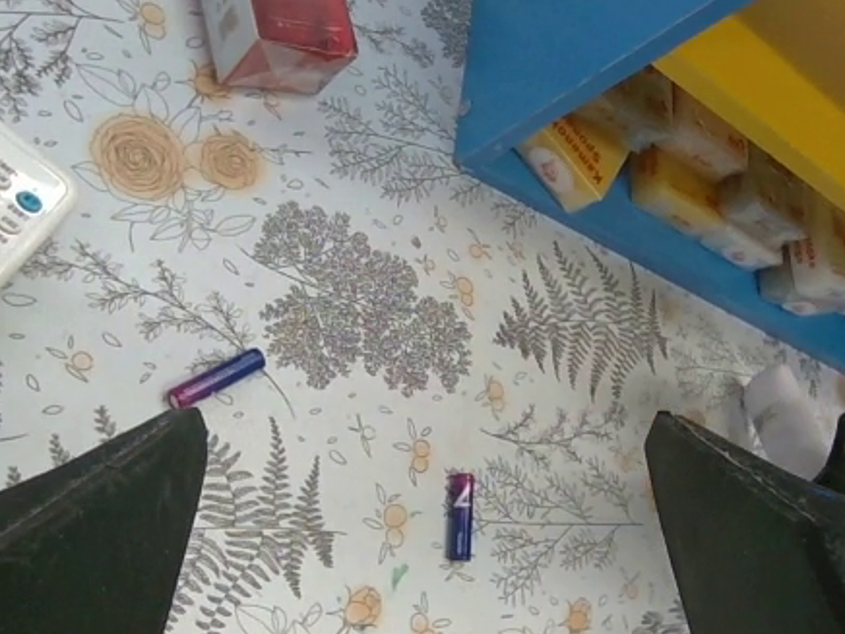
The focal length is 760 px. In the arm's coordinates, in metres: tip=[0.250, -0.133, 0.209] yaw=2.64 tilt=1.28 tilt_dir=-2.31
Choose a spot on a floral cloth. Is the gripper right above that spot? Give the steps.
Floral cloth: pixel (442, 332)
Spot straight below the gripper: (125, 509)
Error right in the picture ≈ 0.150 m
Error up in the picture ≈ 0.101 m
Picture right, in the arm's axes = (cos(yaw), sin(yaw)) = (cos(2.64), sin(2.64)) = (-0.877, 0.481)
Picture up, in the arm's axes = (-sin(yaw), cos(yaw)) = (-0.481, -0.877)
Move = error right × picture right + error up × picture up = 0.150 × (-0.877, 0.481) + 0.101 × (-0.481, -0.877) = (-0.180, -0.016) m
New position = tip + move = (0.250, -0.133) + (-0.180, -0.016) = (0.070, -0.149) m
Distance to move = √((-0.180)² + (-0.016)²) = 0.181 m
Lined up (within 0.02 m)? 0.181 ≥ 0.02, so no
